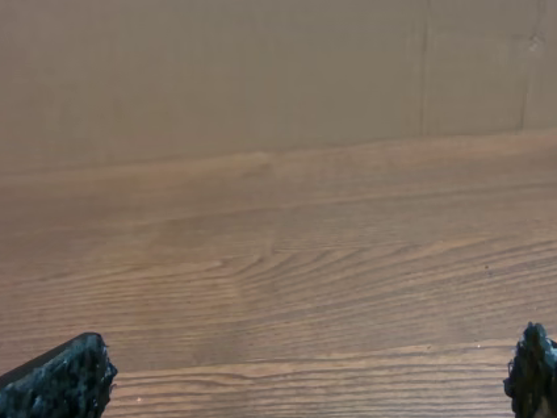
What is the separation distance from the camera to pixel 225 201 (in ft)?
1.66

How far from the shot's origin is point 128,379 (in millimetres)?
308

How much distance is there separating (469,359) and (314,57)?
15.97 inches

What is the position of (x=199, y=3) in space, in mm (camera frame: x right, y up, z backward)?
(-94, 246, -517)

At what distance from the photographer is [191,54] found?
0.55 m

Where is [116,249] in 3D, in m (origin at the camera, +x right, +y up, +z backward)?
(-0.164, -0.041, -0.452)

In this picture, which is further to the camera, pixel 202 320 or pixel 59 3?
pixel 59 3

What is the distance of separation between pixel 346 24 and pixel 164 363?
430 millimetres

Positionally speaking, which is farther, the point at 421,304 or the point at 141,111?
the point at 141,111

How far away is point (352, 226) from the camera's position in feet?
1.39

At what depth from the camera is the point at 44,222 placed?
1.710 feet

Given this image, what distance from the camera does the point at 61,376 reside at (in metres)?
0.08

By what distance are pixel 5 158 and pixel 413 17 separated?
58.6 cm

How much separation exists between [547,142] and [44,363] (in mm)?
606

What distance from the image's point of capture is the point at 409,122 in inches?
22.80

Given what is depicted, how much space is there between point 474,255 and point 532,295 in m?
0.06

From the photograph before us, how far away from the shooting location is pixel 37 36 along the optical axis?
1.785 ft

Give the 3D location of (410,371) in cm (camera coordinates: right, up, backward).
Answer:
(8.7, -10.7, -27.5)

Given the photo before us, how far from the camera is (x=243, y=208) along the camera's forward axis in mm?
485

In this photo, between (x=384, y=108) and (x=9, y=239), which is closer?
(x=9, y=239)

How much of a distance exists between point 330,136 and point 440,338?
1.179ft

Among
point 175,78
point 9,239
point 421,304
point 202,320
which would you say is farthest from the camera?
point 175,78

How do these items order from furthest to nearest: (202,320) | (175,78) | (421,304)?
(175,78) → (202,320) → (421,304)
